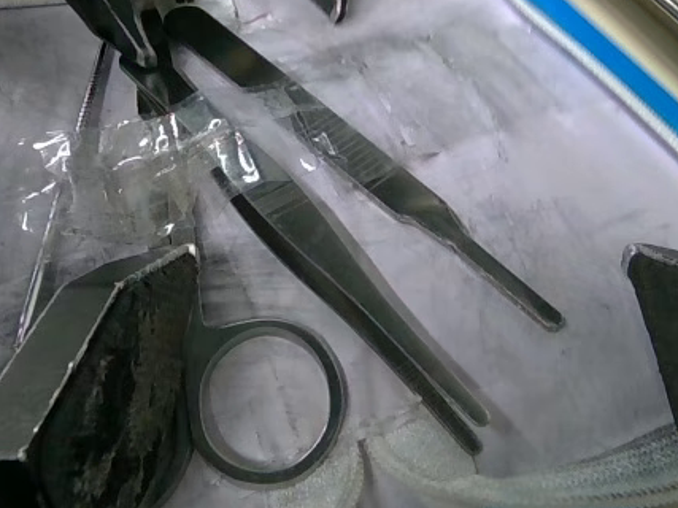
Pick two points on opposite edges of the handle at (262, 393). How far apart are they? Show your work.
Physical span ≈ 2.6 cm
Endpoints: (251, 483), (273, 319)
Span in the image = √((273 − 251)² + (483 − 319)²) = 165 px
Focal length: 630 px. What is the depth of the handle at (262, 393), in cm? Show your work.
Distance from the camera = focal length × physical span / span in the image = 630 × 2.6 / 165 = 9.9 cm
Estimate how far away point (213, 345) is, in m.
0.104
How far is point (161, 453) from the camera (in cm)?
8.2
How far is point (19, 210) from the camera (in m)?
0.113
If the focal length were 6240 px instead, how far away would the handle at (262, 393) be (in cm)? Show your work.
Distance from the camera = focal length × physical span / span in the image = 6240 × 2.6 / 165 = 98.3 cm
